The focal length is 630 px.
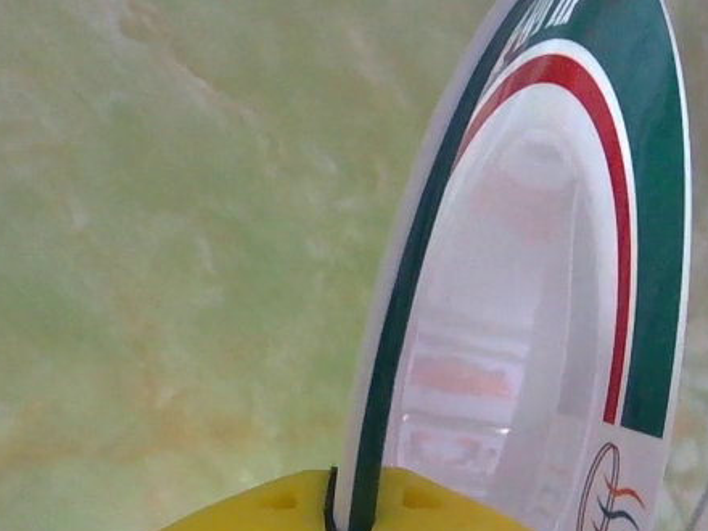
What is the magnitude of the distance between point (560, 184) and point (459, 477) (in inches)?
3.24

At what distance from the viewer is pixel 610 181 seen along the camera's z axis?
0.190 meters

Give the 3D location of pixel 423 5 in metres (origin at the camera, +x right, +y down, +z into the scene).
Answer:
(0.021, -0.077, 0.188)

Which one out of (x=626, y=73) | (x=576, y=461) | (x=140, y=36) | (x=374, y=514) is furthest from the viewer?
(x=576, y=461)

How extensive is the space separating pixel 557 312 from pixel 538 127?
0.061 meters

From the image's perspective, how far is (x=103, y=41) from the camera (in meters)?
0.130

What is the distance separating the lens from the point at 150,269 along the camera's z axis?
0.139 meters

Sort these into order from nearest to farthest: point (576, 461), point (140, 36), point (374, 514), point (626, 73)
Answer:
point (374, 514) → point (140, 36) → point (626, 73) → point (576, 461)

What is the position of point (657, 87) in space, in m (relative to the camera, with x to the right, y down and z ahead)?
(0.086, -0.050, 0.180)

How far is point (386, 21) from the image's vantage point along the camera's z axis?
18.0cm

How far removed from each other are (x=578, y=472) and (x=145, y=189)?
6.30 inches

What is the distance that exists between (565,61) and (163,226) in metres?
0.098

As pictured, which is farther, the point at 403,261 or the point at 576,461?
the point at 576,461

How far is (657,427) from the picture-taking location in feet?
0.726

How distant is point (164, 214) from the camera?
5.54 inches

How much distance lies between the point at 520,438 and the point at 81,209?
13.3cm

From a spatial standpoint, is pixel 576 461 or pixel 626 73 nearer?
pixel 626 73

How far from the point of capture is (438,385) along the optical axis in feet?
0.495

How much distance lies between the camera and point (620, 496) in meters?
0.213

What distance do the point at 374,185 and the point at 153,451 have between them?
9.1 centimetres

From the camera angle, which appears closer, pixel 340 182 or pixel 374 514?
pixel 374 514

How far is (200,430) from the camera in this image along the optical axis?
0.149 m

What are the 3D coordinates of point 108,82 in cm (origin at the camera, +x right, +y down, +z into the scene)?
(-5.1, -3.8, 13.1)
